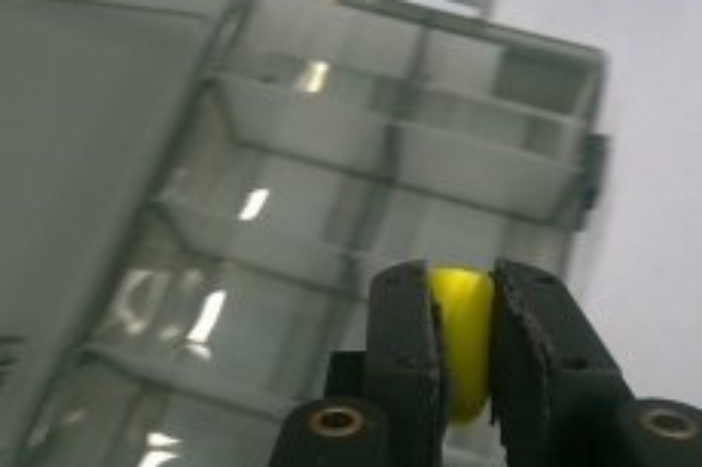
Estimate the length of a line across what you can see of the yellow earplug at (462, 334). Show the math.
Actual size ≈ 2.3 cm
Edges: (462, 270), (462, 422)
Apparent size = 422 − 270 = 152 px
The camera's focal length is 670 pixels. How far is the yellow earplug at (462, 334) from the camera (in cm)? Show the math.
Depth = focal length × actual size / apparent size = 670 × 2.3 / 152 = 10.1 cm
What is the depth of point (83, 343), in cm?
19.6
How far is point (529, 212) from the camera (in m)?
0.246
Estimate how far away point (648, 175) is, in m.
0.265
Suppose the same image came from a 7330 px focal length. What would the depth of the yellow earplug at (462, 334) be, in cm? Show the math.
Depth = focal length × actual size / apparent size = 7330 × 2.3 / 152 = 110.9 cm
